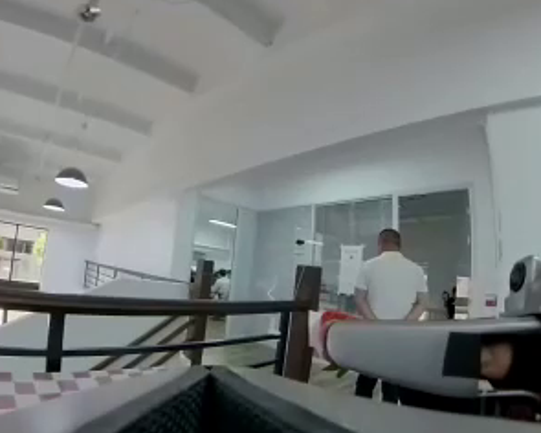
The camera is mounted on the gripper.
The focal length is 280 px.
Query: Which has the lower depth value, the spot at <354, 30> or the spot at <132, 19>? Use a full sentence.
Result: In the depth comparison of the spot at <354, 30> and the spot at <132, 19>, the closer one is the spot at <354, 30>.
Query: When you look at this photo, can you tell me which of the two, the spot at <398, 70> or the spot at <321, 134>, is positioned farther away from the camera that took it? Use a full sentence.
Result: Looking at the spot at <398, 70> and the spot at <321, 134>, the one further back is the spot at <321, 134>.
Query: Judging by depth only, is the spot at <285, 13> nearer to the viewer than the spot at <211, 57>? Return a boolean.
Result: True
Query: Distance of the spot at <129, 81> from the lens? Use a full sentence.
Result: The distance between the camera and the spot at <129, 81> comes out to 3.54 m.
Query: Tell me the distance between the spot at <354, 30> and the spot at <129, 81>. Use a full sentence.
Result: The spot at <129, 81> lies at a distance from the spot at <354, 30> of about 3.14 m.
